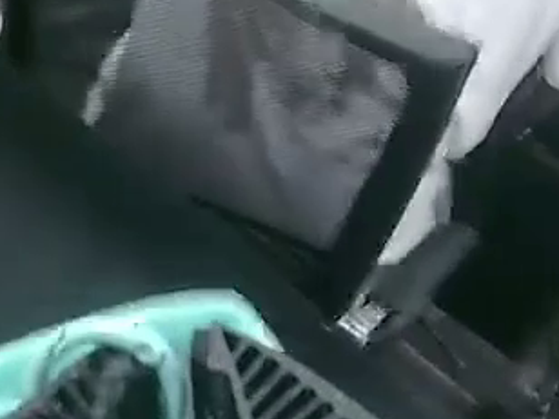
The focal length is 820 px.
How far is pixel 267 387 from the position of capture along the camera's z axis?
0.374 ft

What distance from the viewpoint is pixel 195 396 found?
0.12 metres

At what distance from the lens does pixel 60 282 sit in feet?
1.54

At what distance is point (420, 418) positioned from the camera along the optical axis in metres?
0.50

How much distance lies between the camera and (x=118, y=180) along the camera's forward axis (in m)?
0.57

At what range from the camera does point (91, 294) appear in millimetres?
472

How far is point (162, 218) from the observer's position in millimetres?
549

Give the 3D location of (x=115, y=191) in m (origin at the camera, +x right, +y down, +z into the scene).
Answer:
(-0.111, -0.012, 0.554)

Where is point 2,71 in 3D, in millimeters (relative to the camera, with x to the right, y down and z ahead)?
(-209, -104, 619)

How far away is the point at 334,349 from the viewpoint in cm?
51.3

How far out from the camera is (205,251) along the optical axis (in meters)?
0.54
